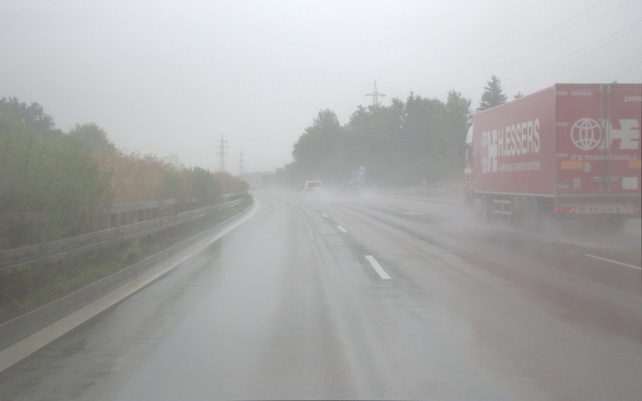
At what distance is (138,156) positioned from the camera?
27619 mm

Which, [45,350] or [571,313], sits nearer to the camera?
[45,350]

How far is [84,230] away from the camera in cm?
1750

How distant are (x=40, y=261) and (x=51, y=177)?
1.10 metres

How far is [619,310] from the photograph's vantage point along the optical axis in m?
28.4

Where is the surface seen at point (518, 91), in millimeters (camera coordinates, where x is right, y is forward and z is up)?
(4981, 28652, 2613)

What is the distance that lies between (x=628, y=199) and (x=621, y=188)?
13.4 inches

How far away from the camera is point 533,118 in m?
28.6

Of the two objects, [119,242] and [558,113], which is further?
[558,113]

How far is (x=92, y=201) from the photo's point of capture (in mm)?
16875

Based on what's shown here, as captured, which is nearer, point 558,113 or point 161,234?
point 161,234

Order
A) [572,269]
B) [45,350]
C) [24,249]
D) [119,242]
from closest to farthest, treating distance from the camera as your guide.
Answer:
[45,350] → [24,249] → [119,242] → [572,269]

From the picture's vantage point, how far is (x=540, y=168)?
2866 cm

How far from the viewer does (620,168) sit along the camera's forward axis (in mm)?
28423

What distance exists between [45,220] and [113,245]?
15.9 feet

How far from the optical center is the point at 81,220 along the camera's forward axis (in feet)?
55.3

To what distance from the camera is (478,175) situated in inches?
1138

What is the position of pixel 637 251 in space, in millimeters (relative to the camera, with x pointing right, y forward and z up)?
(7919, 28494, -1363)

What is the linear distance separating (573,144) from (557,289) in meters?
3.61

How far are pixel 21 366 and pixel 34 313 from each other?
353 centimetres

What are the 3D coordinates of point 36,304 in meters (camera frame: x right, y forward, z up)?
(-3.25, 13.17, -1.24)

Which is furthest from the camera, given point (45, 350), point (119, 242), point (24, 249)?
point (119, 242)

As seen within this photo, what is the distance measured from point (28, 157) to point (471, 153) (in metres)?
16.1
